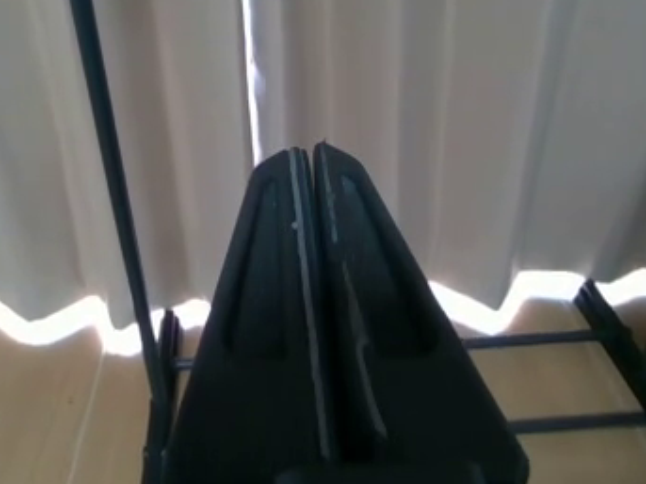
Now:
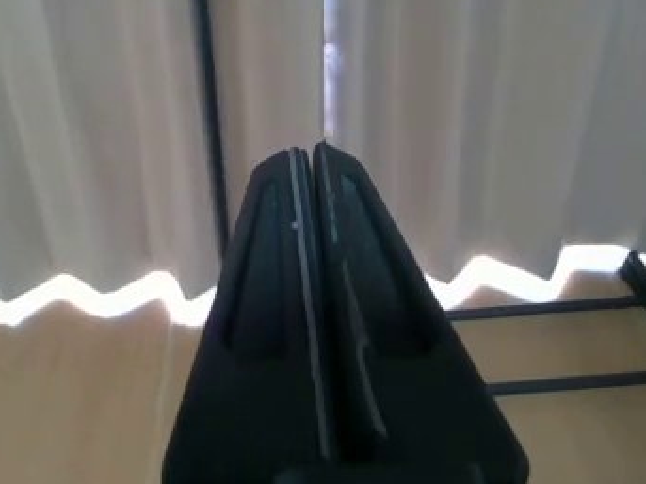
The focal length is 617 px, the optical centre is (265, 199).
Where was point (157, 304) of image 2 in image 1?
[89, 331]
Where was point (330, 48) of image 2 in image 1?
[252, 66]
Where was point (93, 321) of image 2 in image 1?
[23, 349]
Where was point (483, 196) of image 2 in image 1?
[427, 223]
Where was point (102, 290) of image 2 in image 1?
[30, 318]
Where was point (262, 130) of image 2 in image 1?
[190, 149]
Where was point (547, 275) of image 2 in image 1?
[496, 305]
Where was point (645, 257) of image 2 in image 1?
[601, 285]
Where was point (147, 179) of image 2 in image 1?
[72, 203]
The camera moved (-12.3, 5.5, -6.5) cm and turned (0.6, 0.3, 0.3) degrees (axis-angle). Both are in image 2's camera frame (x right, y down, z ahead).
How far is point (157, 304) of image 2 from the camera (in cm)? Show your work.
Match in image 1: (89, 331)
Lens distortion: small
Without the rotation = (89, 331) rotated by (-0.6, -0.3, -0.3) degrees = (86, 339)
Parallax in x = 86 - 157 = -71 px
Pixels from centre = 86 - 265 = -179 px
Depth = (focal length × move right - pixels from centre × move ahead) / parallax = (617 × (-12.3) - (-179) × (-6.5)) / (-71) = (-7589.1 - 1163.5) / (-71) = -8752.6 / (-71) = 123.3 cm
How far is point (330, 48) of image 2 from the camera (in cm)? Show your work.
Match in image 1: (252, 66)
Lens distortion: small
Without the rotation = (252, 66) rotated by (-0.6, -0.3, -0.3) degrees = (248, 73)
Parallax in x = 248 - 330 = -82 px
Pixels from centre = 248 - 265 = -17 px
Depth = (focal length × move right - pixels from centre × move ahead) / parallax = (617 × (-12.3) - (-17) × (-6.5)) / (-82) = (-7589.1 - 110.5) / (-82) = -7699.6 / (-82) = 93.9 cm
